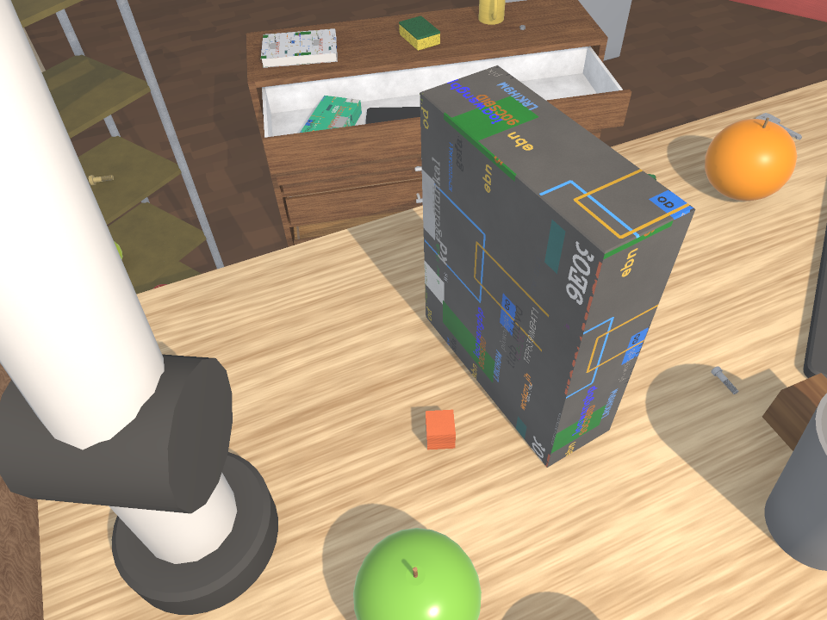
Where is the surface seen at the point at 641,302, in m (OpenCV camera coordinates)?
(0.130, -0.004, 0.366)

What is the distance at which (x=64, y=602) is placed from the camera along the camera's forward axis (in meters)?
0.423

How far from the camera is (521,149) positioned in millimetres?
362

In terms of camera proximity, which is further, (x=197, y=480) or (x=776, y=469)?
(x=776, y=469)

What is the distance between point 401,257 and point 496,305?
8.05 inches

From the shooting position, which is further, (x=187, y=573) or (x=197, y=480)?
(x=187, y=573)

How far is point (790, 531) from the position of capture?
0.412m

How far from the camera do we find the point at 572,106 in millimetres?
1487

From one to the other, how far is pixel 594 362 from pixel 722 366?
201mm

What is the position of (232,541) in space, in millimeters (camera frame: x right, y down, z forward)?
(-116, 147, 410)

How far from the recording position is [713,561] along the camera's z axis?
1.400ft

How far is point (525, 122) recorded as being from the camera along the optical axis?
37.8cm

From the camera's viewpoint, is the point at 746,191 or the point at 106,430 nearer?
the point at 106,430

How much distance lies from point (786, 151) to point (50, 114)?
0.617 meters

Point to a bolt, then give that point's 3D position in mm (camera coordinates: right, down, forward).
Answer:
[724, 379], at (247, 55, 512)

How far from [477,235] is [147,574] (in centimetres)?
29.6

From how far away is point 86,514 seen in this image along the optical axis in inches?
18.18

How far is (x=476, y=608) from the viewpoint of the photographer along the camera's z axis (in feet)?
1.208
